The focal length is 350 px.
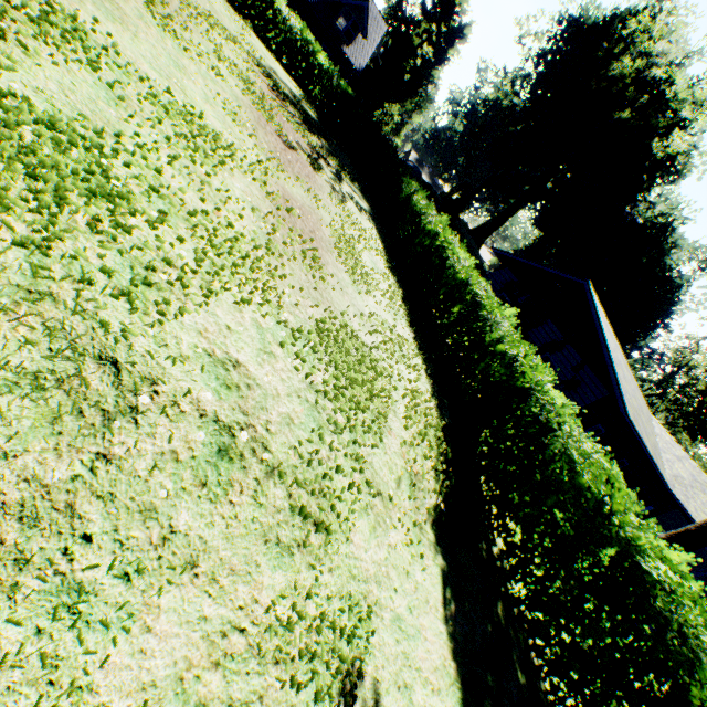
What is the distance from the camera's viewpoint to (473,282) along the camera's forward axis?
11.7 m

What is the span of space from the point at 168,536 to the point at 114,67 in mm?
7116

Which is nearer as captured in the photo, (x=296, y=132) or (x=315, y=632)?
(x=315, y=632)

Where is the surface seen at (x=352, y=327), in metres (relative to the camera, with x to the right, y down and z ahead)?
(-0.01, -0.51, 6.91)

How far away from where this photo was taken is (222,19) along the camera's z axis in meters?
16.0

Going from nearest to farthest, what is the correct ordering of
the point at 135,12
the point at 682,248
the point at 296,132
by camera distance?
the point at 135,12
the point at 296,132
the point at 682,248

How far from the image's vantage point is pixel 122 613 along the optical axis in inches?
106

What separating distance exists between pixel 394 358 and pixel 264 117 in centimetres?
893

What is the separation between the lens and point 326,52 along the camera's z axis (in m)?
30.0

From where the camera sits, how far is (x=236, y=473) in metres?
3.63

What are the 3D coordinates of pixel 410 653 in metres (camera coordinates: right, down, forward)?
(0.75, 3.98, 4.69)

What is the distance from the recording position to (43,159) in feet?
10.7

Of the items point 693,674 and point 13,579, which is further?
point 693,674

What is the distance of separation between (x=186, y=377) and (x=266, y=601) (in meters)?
2.41

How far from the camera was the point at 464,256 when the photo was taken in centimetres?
1464

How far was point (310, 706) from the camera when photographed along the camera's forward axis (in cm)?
328

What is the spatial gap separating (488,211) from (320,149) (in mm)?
74337

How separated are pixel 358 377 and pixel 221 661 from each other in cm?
395

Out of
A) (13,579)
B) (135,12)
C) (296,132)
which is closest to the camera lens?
(13,579)

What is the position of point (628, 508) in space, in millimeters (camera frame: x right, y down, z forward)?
(4990, 2821, 6426)

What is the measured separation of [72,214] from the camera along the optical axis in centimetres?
329

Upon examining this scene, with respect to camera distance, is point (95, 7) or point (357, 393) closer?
point (357, 393)

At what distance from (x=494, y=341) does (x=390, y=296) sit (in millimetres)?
3232
